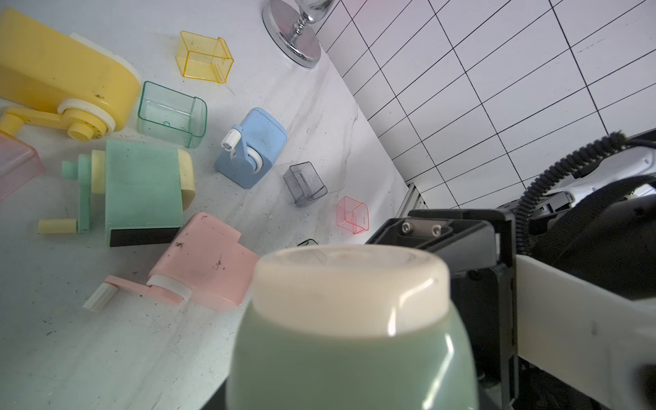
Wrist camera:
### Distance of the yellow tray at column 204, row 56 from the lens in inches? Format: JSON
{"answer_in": 12.2}

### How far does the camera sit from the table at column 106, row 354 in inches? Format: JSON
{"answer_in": 7.2}

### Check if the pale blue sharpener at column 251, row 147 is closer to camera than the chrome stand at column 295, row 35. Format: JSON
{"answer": true}

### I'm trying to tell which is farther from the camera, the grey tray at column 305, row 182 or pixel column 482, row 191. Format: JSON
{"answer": "pixel column 482, row 191"}

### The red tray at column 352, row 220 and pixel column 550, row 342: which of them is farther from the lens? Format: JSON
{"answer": "red tray at column 352, row 220"}

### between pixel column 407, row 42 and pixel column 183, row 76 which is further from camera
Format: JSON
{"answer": "pixel column 407, row 42"}

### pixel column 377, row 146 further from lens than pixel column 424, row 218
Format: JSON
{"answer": true}

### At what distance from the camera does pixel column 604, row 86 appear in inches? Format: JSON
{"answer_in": 17.8}

